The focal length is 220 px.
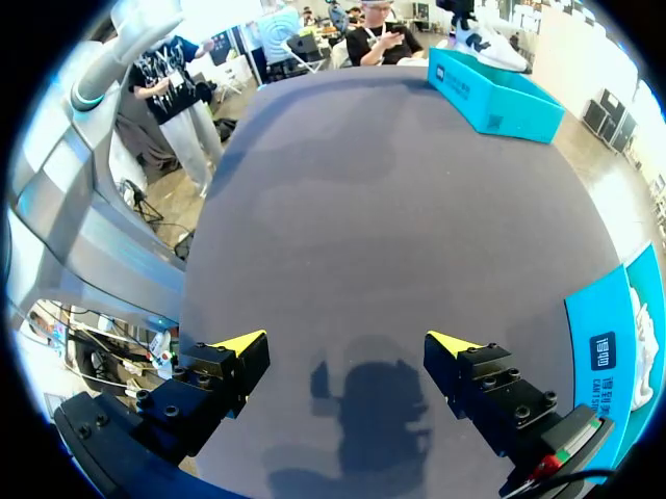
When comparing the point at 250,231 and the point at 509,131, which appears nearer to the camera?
the point at 250,231

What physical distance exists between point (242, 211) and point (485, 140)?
0.543 meters

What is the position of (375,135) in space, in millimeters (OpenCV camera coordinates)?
(58, -253, 410)

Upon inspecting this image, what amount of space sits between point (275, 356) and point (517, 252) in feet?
1.261

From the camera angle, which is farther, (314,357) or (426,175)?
(426,175)

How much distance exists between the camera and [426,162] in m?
0.361

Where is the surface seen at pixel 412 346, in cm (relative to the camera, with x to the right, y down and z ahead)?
(7.8, 10.9, 23.8)

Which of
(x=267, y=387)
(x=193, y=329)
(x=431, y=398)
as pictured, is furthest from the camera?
(x=193, y=329)

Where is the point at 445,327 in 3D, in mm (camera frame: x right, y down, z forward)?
(122, 90, 242)

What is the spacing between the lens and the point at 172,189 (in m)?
1.731

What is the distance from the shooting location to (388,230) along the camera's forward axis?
0.309 meters

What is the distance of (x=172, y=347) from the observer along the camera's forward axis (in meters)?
0.673

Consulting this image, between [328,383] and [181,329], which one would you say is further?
[181,329]

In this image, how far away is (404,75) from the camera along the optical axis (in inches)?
22.95

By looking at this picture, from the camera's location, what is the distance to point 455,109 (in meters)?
0.447

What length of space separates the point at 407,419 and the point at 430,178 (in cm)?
36.6

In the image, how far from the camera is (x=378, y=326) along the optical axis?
0.254 m

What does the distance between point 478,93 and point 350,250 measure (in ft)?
1.539

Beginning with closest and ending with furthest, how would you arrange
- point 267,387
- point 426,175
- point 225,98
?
point 267,387, point 426,175, point 225,98

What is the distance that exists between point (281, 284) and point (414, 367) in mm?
205

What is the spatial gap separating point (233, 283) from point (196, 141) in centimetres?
144.6

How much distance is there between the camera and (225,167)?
43.5 cm

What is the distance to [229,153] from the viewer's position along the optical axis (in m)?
0.462
